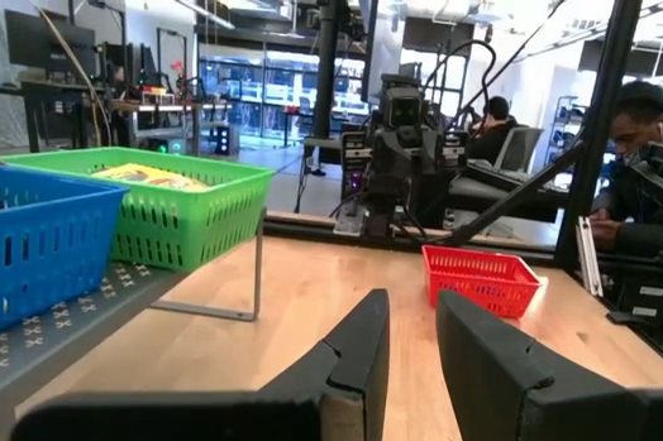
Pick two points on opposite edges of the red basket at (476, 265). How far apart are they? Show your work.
Physical size ≈ 14.2 cm
Edges: (426, 274), (535, 290)
Apparent size = √((535 − 426)² + (290 − 274)²) = 110 px
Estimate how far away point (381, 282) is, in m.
0.620
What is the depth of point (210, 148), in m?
4.404
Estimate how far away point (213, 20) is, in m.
4.326
